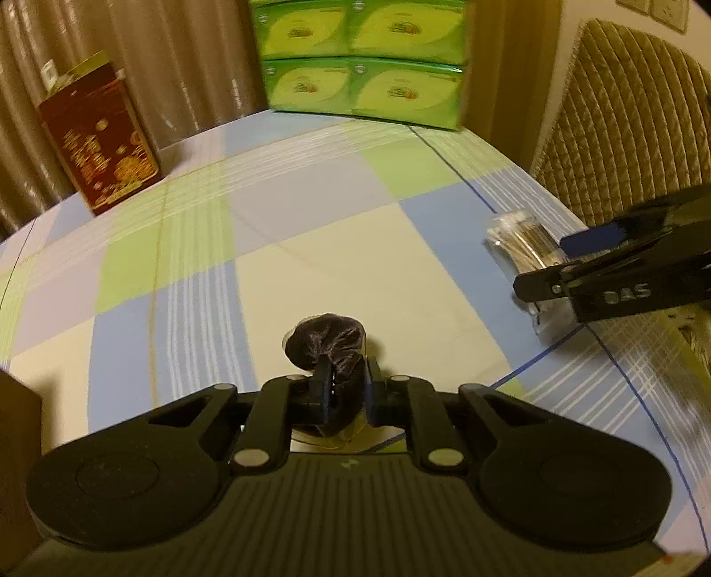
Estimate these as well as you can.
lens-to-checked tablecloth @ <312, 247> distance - 25.5 cm
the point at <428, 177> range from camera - 29.9 cm
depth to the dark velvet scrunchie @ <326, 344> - 14.2 cm
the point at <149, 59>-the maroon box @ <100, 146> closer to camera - the maroon box @ <100, 146>
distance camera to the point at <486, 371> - 18.4 cm
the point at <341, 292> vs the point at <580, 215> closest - the point at <341, 292>
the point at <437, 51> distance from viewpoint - 27.9 cm
